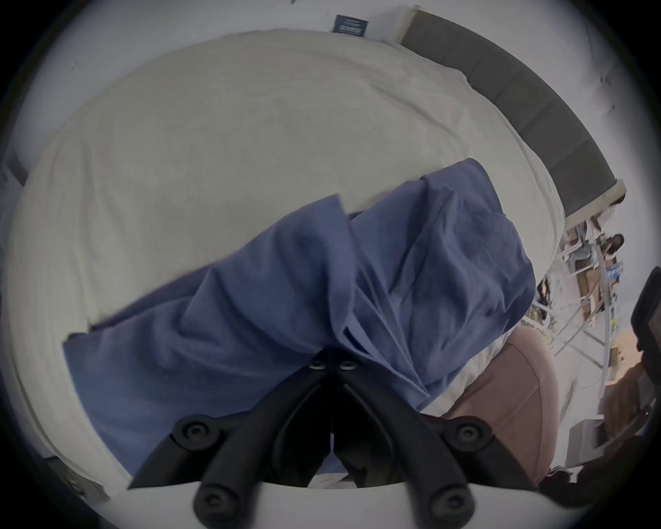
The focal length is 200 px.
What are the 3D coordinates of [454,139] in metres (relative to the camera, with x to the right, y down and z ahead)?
(0.219, -0.223, 0.256)

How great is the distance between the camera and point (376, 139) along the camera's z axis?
202 mm

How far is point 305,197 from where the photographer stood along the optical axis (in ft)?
0.53

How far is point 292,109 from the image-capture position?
0.609 ft

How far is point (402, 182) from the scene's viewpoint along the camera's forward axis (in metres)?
0.19

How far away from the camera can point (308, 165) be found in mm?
169

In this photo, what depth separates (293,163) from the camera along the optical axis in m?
0.17

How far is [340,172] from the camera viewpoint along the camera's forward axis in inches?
6.97

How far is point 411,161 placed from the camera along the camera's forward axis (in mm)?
207

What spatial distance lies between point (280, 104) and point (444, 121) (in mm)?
307

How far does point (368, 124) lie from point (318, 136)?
0.254ft

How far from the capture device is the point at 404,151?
0.21 m

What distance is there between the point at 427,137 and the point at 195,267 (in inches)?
13.05

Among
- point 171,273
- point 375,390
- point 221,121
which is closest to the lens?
point 375,390

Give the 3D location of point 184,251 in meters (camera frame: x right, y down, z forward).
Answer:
(-0.115, -0.011, 0.125)

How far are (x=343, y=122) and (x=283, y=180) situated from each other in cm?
12.1

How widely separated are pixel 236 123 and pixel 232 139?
0.03 meters

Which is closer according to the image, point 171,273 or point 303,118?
point 171,273

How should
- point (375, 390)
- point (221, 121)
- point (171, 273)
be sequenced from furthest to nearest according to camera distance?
point (221, 121), point (171, 273), point (375, 390)

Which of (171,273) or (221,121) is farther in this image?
(221,121)

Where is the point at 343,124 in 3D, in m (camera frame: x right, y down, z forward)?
(0.015, -0.169, 0.196)

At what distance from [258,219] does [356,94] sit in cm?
25.7

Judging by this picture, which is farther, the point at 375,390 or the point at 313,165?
the point at 313,165
